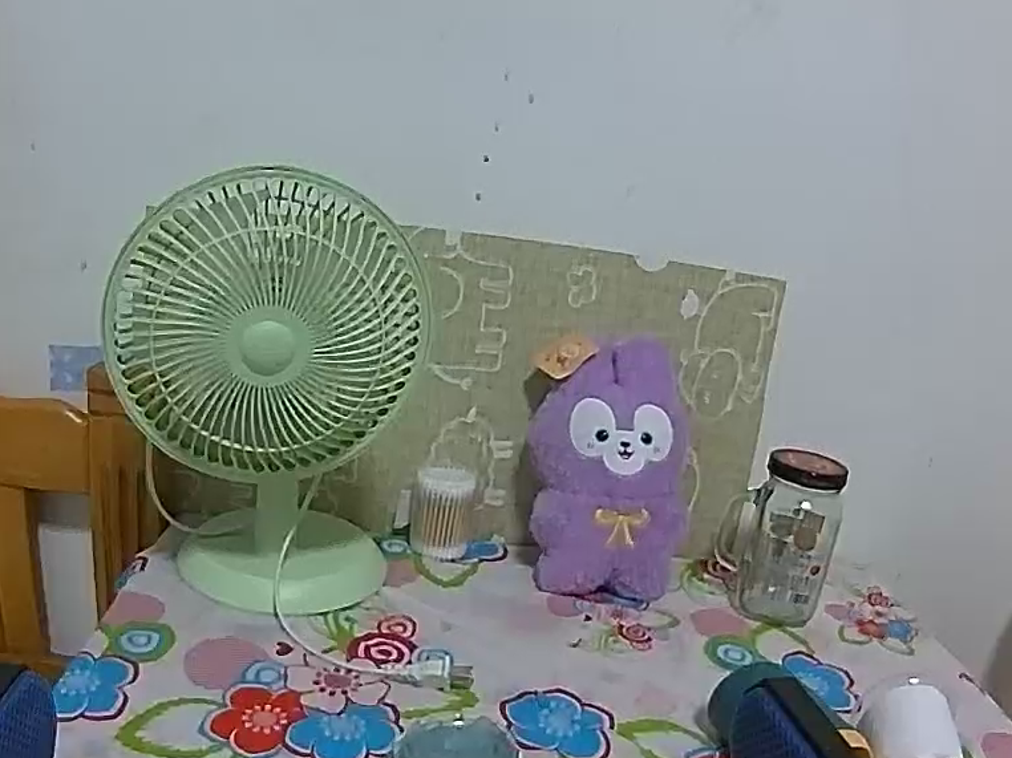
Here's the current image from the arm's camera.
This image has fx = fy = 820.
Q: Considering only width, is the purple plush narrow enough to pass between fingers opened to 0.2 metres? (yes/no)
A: yes
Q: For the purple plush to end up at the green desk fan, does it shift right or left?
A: left
